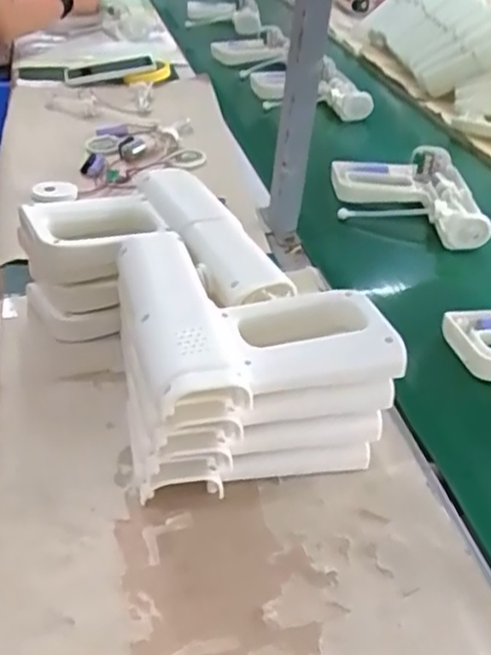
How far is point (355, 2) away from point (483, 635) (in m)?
1.787

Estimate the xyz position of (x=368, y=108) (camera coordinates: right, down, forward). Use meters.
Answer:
(0.219, -0.391, 1.174)

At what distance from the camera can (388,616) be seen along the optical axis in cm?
43.3

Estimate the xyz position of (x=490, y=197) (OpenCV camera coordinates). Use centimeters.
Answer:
(39.3, -20.8, 105.4)

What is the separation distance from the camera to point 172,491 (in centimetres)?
49.8

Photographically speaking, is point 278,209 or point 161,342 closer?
point 161,342

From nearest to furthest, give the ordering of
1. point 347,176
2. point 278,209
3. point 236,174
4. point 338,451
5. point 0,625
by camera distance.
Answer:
point 0,625, point 338,451, point 278,209, point 347,176, point 236,174

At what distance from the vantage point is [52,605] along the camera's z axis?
43.1 cm

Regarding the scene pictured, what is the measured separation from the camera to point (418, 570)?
0.457 m

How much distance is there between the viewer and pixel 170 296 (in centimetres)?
49.5

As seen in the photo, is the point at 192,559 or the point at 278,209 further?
the point at 278,209

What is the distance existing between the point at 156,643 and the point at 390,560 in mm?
168

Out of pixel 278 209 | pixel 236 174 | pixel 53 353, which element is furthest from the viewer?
pixel 236 174

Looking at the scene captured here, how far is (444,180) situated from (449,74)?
1.446 feet

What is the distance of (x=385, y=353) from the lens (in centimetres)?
47.2

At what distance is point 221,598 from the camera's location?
1.441 ft

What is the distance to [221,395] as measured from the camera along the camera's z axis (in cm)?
45.7

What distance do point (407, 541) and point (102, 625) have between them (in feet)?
0.710

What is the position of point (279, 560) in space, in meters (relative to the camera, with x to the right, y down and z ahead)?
(0.024, 0.163, 0.461)

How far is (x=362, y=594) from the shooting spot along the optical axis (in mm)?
445

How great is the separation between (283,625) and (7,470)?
0.811ft

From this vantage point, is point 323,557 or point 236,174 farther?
point 236,174

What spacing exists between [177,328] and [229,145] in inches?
28.40
